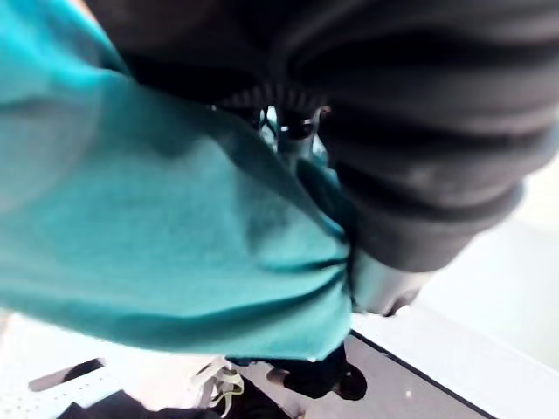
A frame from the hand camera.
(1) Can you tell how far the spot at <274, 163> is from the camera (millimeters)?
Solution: Approximately 73 mm.
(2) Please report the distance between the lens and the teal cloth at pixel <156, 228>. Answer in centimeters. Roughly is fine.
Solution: Approximately 7 cm.
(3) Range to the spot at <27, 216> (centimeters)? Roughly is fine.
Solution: The spot at <27, 216> sits about 7 cm away.
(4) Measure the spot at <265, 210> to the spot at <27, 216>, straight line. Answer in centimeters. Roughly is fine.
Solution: I get 6 cm.
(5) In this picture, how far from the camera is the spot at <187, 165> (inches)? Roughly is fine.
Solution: Approximately 3 in.
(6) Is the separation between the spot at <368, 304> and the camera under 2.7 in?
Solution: No
